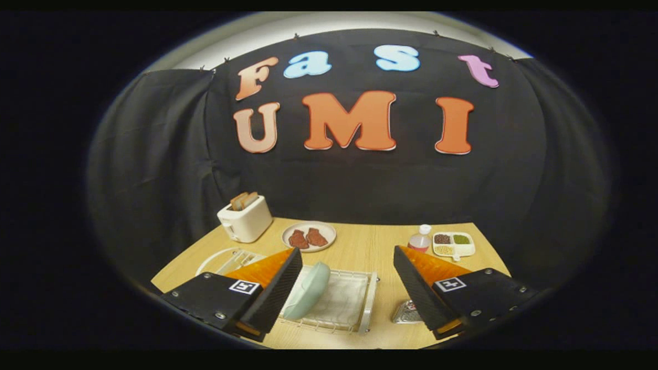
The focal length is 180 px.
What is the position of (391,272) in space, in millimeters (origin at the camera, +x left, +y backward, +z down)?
(-178, -445, 292)

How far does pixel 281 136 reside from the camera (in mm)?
760

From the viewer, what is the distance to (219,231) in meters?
0.701

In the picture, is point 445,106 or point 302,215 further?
point 302,215

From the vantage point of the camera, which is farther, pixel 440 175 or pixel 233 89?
pixel 233 89

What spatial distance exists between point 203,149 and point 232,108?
0.311m

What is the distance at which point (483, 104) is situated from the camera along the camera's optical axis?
1.471 feet

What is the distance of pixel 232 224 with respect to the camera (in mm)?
550

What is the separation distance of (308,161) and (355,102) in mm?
339

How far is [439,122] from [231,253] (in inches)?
37.07

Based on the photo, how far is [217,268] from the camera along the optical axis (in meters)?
0.463

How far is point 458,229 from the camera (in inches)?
23.30

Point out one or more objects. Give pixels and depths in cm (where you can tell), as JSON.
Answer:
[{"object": "small bottle", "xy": [420, 238], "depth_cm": 38.7}, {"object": "white wire dish rack", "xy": [368, 302]}, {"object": "white basket", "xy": [215, 259], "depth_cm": 50.6}, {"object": "pale green plate", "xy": [306, 290]}, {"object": "white toaster", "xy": [244, 219], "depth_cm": 56.0}]

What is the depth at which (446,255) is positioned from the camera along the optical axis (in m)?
0.451

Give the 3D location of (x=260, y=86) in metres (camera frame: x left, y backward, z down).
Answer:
(0.338, -0.704, -0.540)

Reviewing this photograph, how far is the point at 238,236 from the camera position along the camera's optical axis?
0.572 m

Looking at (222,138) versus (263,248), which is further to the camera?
(222,138)

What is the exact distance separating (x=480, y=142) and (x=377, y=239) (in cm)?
61.3
